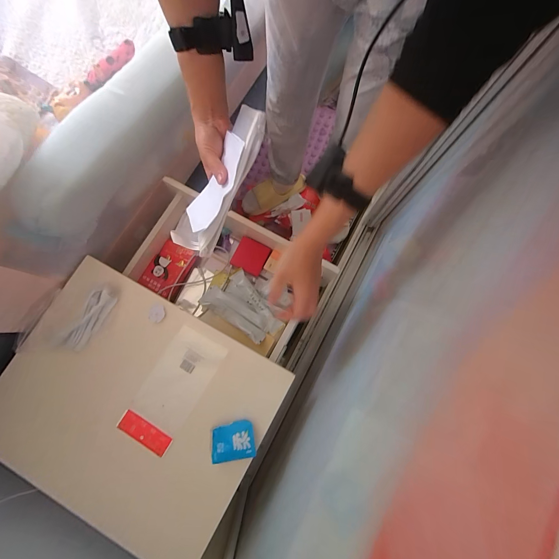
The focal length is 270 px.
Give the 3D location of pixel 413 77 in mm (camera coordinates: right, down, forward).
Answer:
(138, -207, 277)

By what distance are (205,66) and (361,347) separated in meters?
0.460

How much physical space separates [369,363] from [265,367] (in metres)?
0.204

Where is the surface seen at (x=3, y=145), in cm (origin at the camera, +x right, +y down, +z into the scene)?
(-38.7, -18.8, 37.9)

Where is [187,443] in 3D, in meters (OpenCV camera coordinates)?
(-0.158, 0.280, 0.464)

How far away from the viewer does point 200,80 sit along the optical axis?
0.384 m

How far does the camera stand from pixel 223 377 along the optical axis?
1.608ft

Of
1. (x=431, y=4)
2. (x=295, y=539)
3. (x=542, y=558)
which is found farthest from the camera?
(x=295, y=539)

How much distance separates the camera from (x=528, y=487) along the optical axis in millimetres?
112

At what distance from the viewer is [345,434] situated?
1.473 feet

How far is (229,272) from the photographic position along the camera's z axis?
0.656 meters

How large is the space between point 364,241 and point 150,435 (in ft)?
2.388

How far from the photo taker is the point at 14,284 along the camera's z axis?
439 millimetres

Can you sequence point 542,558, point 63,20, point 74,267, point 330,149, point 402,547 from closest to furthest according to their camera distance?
1. point 542,558
2. point 402,547
3. point 330,149
4. point 74,267
5. point 63,20

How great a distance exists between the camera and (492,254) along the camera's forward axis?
0.210 m

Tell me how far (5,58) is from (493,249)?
1.033 meters

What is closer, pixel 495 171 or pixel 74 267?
pixel 495 171

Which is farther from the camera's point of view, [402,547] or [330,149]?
[330,149]

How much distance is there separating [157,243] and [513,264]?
2.065ft

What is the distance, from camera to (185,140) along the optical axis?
0.645 metres

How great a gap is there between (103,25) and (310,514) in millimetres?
1119

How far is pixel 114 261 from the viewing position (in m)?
0.625

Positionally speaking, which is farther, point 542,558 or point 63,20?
point 63,20
